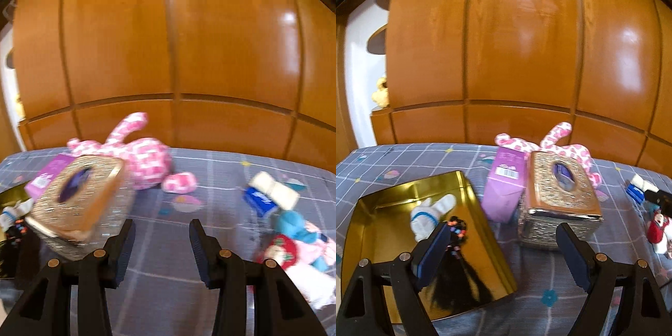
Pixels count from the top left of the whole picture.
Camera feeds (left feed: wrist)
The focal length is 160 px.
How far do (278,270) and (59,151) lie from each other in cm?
70.5

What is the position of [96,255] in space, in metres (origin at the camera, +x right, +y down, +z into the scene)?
(-0.040, 0.049, 0.073)

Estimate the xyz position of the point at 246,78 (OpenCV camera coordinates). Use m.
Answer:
(0.220, -0.254, 0.353)

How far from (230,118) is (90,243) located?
18.13 inches

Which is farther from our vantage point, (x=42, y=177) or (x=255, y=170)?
(x=255, y=170)

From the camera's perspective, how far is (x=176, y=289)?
0.18 metres

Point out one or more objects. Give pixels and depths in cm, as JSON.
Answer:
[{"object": "cream block", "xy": [269, 194], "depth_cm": 27.2}, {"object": "bedspread", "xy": [165, 284], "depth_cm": 18.2}, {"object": "pink-and-white plush rabbit", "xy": [144, 158], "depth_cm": 27.4}]

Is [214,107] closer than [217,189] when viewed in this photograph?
No

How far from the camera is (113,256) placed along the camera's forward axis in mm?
75

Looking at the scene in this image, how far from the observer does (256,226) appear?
0.26m

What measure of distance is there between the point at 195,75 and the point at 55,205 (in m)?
0.44

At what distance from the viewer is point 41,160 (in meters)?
0.50

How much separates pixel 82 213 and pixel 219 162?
36.2 centimetres

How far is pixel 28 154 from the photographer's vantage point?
1.911 ft

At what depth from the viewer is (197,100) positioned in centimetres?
42.7

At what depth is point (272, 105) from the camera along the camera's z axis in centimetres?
37.9

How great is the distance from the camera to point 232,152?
1.527 feet
